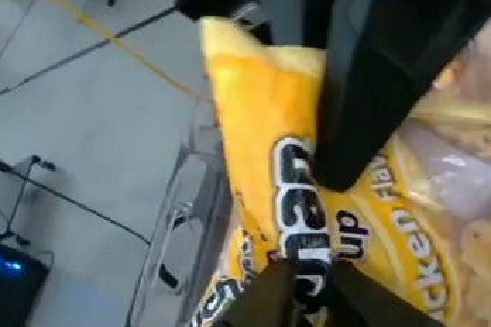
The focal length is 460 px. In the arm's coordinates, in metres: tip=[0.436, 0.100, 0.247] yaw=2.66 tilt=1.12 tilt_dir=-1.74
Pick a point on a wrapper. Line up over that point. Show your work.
Wrapper: at (398, 219)
Where the gripper would land: (302, 274)
Error right in the image ≈ 0.022 m
Error up in the image ≈ 0.017 m
Image right, in the arm's axes = (cos(yaw), sin(yaw)) = (cos(2.66), sin(2.66)) = (-0.886, 0.463)
Image up, in the arm's axes = (-sin(yaw), cos(yaw)) = (-0.463, -0.886)
Move = error right × image right + error up × image up = 0.022 × (-0.886, 0.463) + 0.017 × (-0.463, -0.886) = (-0.027, -0.005) m
Target = tip + move = (0.436, 0.100) + (-0.027, -0.005) = (0.409, 0.095) m
Length of the move = √((-0.027)² + (-0.005)²) = 0.027 m
Lined up already (within 0.02 m)? 0.027 ≥ 0.02, so no
